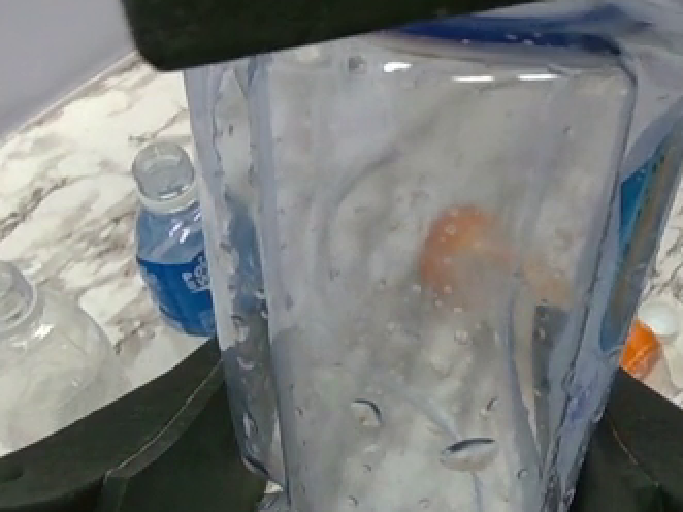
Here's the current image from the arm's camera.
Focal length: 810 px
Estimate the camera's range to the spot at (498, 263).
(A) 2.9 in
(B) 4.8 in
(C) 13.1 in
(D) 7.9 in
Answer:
A
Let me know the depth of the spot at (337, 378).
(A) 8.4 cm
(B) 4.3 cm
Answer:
A
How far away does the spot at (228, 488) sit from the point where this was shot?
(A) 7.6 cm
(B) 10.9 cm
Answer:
B
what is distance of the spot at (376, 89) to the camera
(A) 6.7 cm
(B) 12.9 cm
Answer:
A
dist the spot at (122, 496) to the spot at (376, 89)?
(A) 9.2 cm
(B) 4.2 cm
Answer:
B
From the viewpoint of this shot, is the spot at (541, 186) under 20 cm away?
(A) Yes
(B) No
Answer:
A
